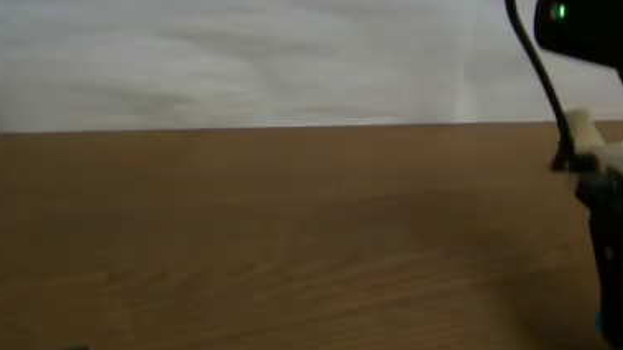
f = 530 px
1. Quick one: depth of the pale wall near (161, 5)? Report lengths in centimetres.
Around 56.9 centimetres.
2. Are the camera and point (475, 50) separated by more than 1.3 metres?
Nope.
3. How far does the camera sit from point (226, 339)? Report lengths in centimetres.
Around 34.5 centimetres.
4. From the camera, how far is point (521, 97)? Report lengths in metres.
Around 0.664 metres.
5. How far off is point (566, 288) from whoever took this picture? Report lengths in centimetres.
Around 39.0 centimetres.
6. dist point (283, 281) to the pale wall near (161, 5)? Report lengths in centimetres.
Around 33.6 centimetres.
